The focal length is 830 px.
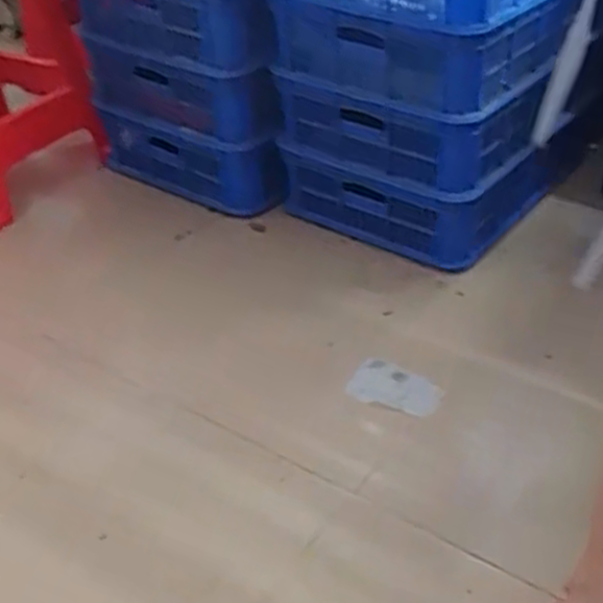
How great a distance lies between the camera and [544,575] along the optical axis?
92.2cm

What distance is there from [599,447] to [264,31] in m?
0.84

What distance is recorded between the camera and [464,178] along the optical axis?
4.260 ft

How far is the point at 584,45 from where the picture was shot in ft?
4.93

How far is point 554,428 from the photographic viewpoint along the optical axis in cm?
110.3

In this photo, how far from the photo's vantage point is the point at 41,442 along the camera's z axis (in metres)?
1.17

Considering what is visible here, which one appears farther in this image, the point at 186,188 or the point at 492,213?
the point at 186,188

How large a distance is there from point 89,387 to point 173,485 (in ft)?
0.77

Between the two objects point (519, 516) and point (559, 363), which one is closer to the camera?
point (519, 516)

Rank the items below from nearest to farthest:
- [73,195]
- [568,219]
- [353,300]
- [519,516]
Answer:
[519,516], [353,300], [568,219], [73,195]

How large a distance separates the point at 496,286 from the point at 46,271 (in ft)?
2.59

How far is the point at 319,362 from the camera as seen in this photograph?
4.132 ft

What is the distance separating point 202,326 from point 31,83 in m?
0.79

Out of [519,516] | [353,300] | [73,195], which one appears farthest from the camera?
[73,195]

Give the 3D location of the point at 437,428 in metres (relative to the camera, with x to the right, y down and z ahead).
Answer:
(0.189, 0.173, 1.134)

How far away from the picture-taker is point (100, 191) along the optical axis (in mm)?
1749

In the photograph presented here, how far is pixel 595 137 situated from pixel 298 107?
626mm

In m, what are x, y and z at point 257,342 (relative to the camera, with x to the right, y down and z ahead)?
(-0.065, 0.064, 1.334)

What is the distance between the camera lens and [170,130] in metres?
1.57

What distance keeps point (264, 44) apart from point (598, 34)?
0.63m

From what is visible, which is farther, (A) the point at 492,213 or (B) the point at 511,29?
(A) the point at 492,213

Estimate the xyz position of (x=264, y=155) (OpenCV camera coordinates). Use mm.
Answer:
(-61, -260, 1502)

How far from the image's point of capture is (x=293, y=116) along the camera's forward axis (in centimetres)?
142.4
